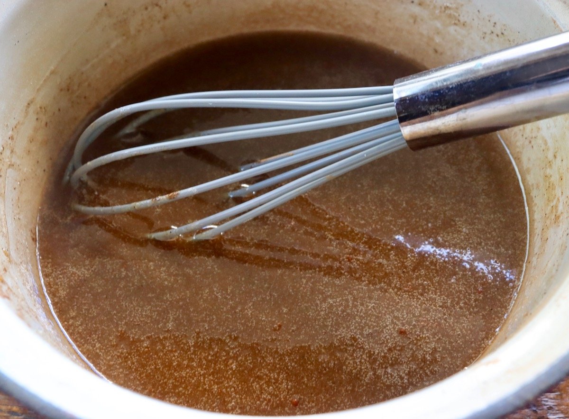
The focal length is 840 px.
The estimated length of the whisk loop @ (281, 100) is 12 centimetres.
